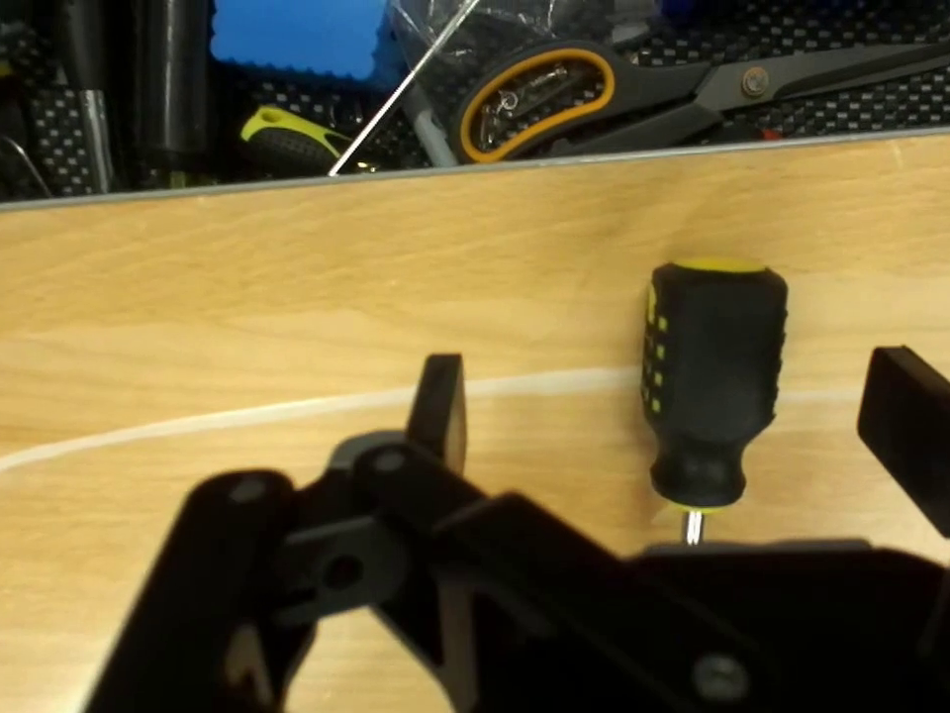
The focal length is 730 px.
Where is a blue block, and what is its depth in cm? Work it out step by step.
Pixel: (324, 38)
Edges: (211, 46), (396, 46)
Apparent span = 396 - 211 = 185 px
Real span ≈ 6.7 cm
Depth = focal length * real span / apparent span = 730 * 6.7 / 185 = 26.4 cm
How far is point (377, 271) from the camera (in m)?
0.198
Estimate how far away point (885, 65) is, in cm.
28.9
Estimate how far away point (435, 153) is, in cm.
29.3
